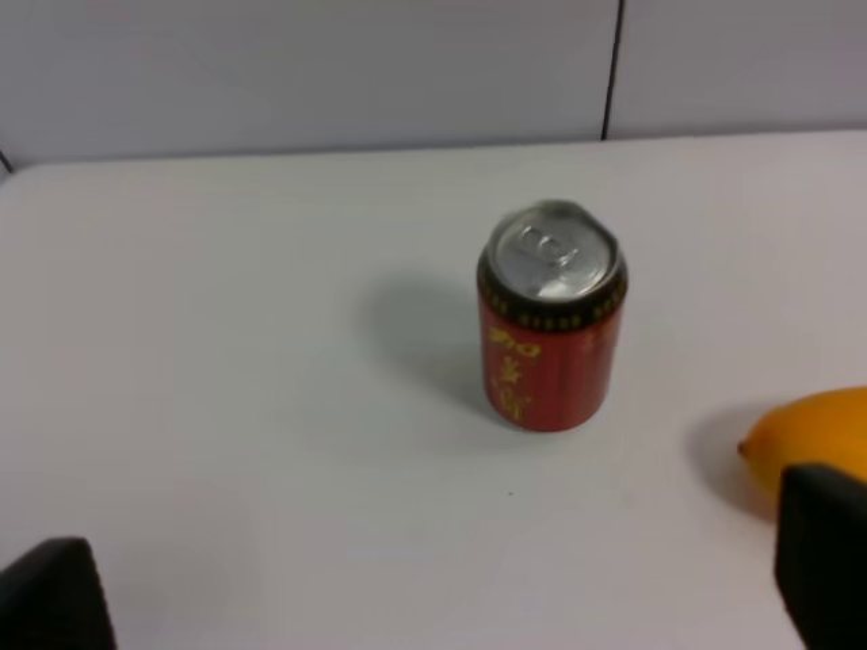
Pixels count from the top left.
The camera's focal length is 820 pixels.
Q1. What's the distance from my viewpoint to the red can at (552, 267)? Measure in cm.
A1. 33.4cm.

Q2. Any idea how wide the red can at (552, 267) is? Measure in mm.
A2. 58mm.

